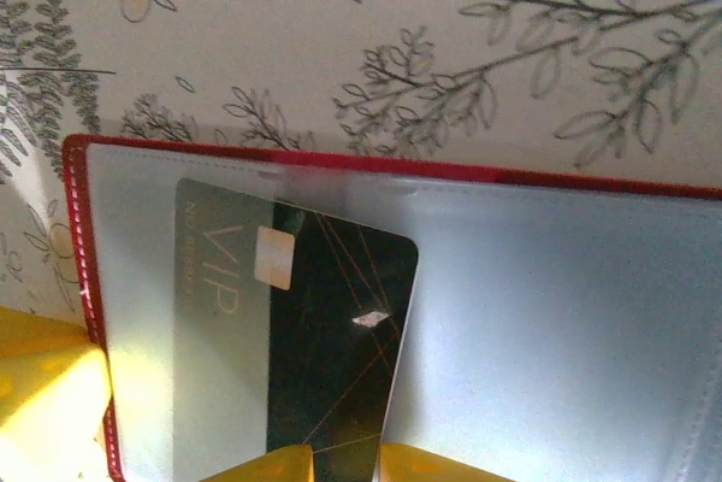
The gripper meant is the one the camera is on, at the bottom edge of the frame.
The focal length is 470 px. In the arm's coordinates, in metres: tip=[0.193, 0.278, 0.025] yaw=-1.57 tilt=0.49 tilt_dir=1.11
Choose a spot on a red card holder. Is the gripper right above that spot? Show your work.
Red card holder: pixel (82, 241)
Spot straight below the gripper: (363, 445)
Error right in the picture ~ -0.078 m
Error up in the picture ~ 0.041 m
Picture right, in the arm's axes = (cos(yaw), sin(yaw)) = (cos(-1.57), sin(-1.57)) = (0.001, -1.000)
Picture up, in the arm's axes = (-sin(yaw), cos(yaw)) = (1.000, 0.001)
Move = error right * picture right + error up * picture up = -0.078 * (0.001, -1.000) + 0.041 * (1.000, 0.001) = (0.041, 0.078) m
New position = tip + move = (0.193, 0.278) + (0.041, 0.078) = (0.234, 0.356) m
Length of the move = sqrt(0.041**2 + 0.078**2) = 0.088 m
Lined up (within 0.02 m)? 0.088 >= 0.02, so no
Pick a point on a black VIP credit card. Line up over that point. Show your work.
Black VIP credit card: pixel (313, 338)
Spot straight below the gripper: (363, 445)
Error right in the picture ~ -0.011 m
Error up in the picture ~ 0.023 m
Picture right, in the arm's axes = (cos(yaw), sin(yaw)) = (cos(-1.57), sin(-1.57)) = (0.001, -1.000)
Picture up, in the arm's axes = (-sin(yaw), cos(yaw)) = (1.000, 0.001)
Move = error right * picture right + error up * picture up = -0.011 * (0.001, -1.000) + 0.023 * (1.000, 0.001) = (0.023, 0.011) m
New position = tip + move = (0.193, 0.278) + (0.023, 0.011) = (0.216, 0.289) m
Length of the move = sqrt(0.023**2 + 0.011**2) = 0.025 m
Lined up before the move (within 0.02 m)? 0.025 >= 0.02, so no
